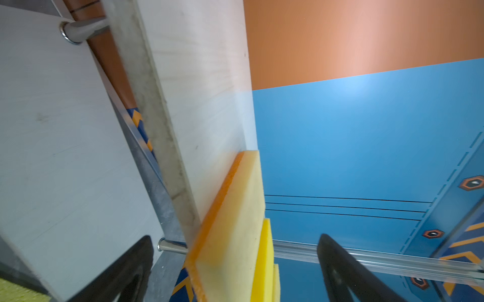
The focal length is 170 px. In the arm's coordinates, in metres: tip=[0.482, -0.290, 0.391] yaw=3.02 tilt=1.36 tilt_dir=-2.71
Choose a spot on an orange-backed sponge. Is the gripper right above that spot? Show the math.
Orange-backed sponge: at (222, 254)
Where the gripper would land: (199, 239)
Offset right in the image ≈ -0.010 m, ignoring height (the point only appears right of the landing spot because of the viewpoint)
Offset up in the image ≈ -0.001 m
Image right, in the arm's axes = (cos(yaw), sin(yaw)) = (cos(3.02), sin(3.02)) = (-0.993, 0.121)
Image up, in the arm's axes = (-sin(yaw), cos(yaw)) = (-0.121, -0.993)
Move = offset right × image right + offset up × image up = -0.010 × (-0.993, 0.121) + (-0.001) × (-0.121, -0.993) = (0.010, 0.000) m
Goal = tip + move = (0.482, -0.290) + (0.010, 0.000) = (0.492, -0.290) m
Distance to move = √(0.010² + 0.000²) = 0.010 m
Lined up (within 0.02 m)? 0.010 < 0.02, so yes
